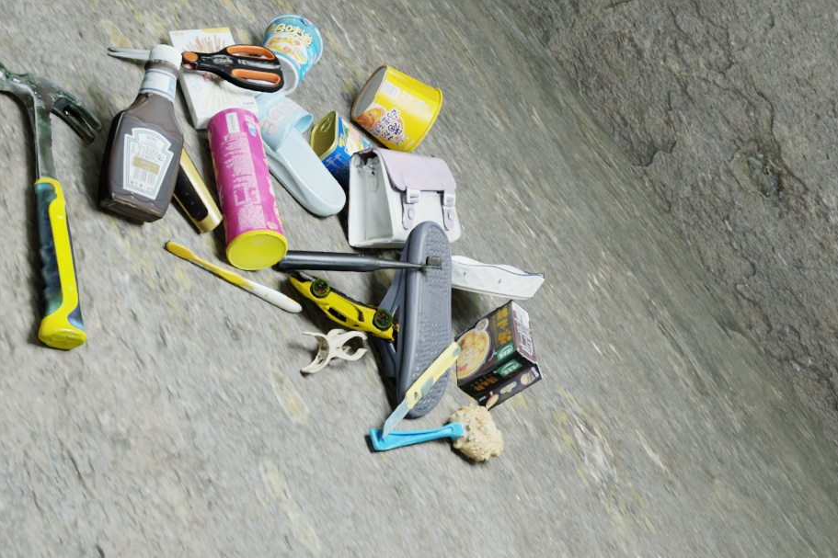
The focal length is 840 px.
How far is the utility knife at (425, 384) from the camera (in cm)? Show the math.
Opposite edges: (459, 345), (382, 430)
Real span across the view ~ 14.3 cm
Span in the image = sqrt((459 - 382)**2 + (430 - 345)**2) = 115 px
Depth = focal length * real span / span in the image = 840 * 14.3 / 115 = 104.5 cm
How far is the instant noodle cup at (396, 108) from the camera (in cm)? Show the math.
Opposite edges: (358, 92), (430, 128)
Real span across the view ~ 13.8 cm
Span in the image = sqrt((430 - 358)**2 + (128 - 92)**2) = 80 px
Depth = focal length * real span / span in the image = 840 * 13.8 / 80 = 144.9 cm
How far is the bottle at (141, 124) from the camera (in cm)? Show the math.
Opposite edges: (165, 45), (128, 219)
Real span across the view ~ 19.5 cm
Span in the image = sqrt((165 - 128)**2 + (219 - 45)**2) = 178 px
Depth = focal length * real span / span in the image = 840 * 19.5 / 178 = 92.0 cm
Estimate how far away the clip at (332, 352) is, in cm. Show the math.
Opposite edges: (301, 372), (365, 334)
Real span across the view ~ 8.9 cm
Span in the image = sqrt((365 - 301)**2 + (372 - 334)**2) = 74 px
Depth = focal length * real span / span in the image = 840 * 8.9 / 74 = 101.0 cm
